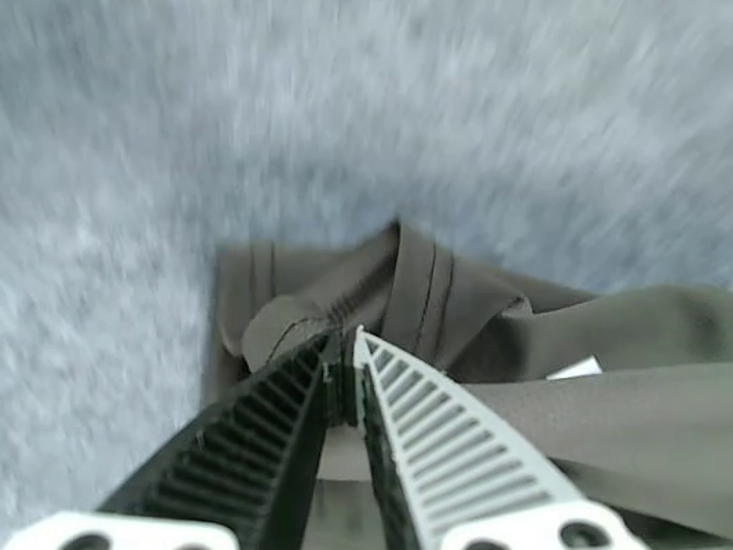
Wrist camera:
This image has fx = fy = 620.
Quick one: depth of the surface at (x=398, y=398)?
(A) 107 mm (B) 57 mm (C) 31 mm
(A)
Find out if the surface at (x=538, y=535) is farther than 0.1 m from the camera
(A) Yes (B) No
(B)
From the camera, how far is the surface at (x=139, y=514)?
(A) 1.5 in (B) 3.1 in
(B)
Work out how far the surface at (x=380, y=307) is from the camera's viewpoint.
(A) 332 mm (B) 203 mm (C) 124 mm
(B)
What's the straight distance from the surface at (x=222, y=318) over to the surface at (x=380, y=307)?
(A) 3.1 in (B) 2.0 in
(B)
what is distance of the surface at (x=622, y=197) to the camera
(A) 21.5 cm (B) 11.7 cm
(A)
